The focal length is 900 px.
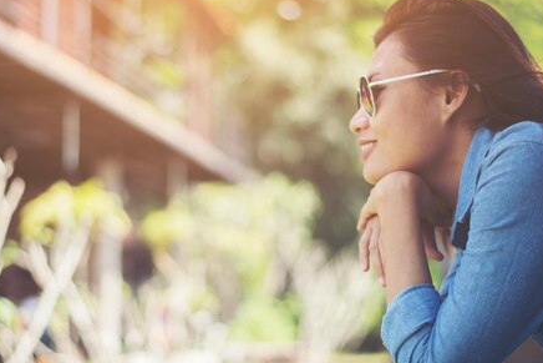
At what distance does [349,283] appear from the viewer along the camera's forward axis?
12682 millimetres

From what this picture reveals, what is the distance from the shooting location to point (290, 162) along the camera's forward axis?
74.0 ft

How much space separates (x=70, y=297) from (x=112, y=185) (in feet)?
35.0

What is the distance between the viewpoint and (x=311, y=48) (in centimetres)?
2270

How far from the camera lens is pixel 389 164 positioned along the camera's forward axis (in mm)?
1564

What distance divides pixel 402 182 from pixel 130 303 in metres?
5.36

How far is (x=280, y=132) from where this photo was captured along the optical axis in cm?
2263

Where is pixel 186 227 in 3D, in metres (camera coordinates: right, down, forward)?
(-1.26, 0.68, 13.20)

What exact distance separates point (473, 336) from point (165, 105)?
15.9 meters

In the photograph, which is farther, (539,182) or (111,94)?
(111,94)

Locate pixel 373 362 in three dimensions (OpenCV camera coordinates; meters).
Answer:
(1.76, 3.15, 15.83)

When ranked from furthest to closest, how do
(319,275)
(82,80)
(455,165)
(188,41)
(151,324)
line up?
(188,41), (319,275), (82,80), (151,324), (455,165)

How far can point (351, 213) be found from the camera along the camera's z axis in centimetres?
2196

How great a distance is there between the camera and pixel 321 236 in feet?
71.7

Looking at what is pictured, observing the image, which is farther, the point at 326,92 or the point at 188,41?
the point at 326,92

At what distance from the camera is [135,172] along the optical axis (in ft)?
65.9

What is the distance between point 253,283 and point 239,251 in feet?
2.09

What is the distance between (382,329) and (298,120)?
20973 mm

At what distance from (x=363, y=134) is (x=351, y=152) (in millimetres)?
20907

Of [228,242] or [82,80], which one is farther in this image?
[228,242]

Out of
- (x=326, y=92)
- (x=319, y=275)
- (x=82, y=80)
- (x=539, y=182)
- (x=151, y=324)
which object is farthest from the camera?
(x=326, y=92)

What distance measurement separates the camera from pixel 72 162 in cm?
1035

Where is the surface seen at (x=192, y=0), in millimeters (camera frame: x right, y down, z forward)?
(-1439, -3290, 16247)
